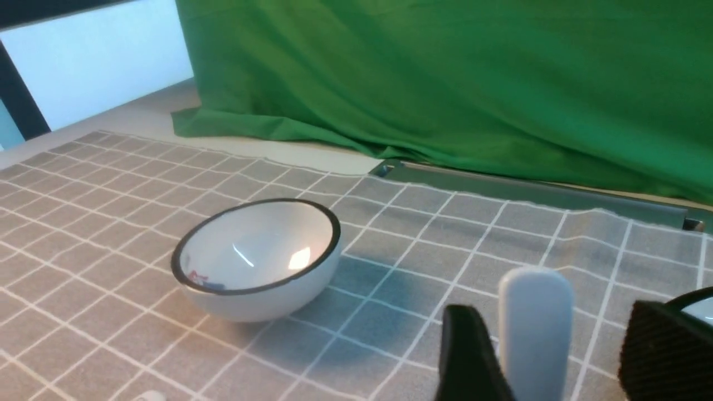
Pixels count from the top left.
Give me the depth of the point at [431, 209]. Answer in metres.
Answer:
0.453 metres
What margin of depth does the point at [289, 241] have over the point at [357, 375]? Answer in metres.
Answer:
0.073 metres
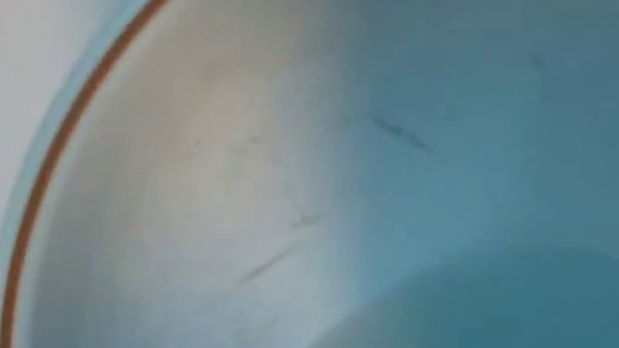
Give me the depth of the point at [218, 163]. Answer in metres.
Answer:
0.152 metres
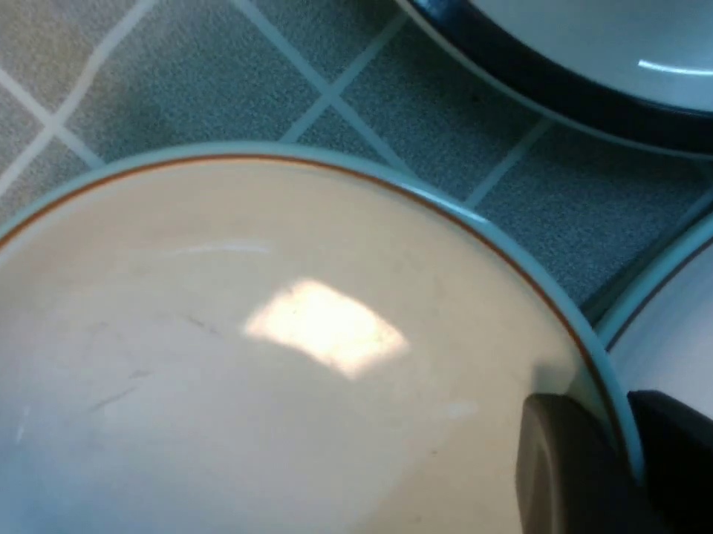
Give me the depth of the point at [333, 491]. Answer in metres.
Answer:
0.137 metres
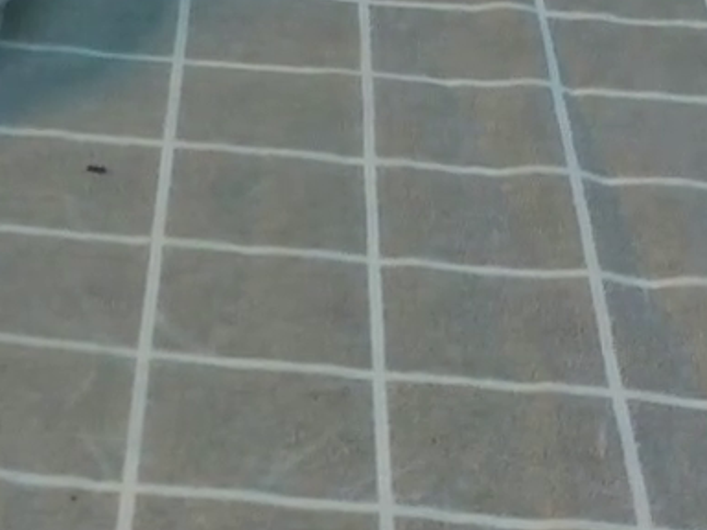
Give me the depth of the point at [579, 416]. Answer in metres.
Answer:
0.345 metres
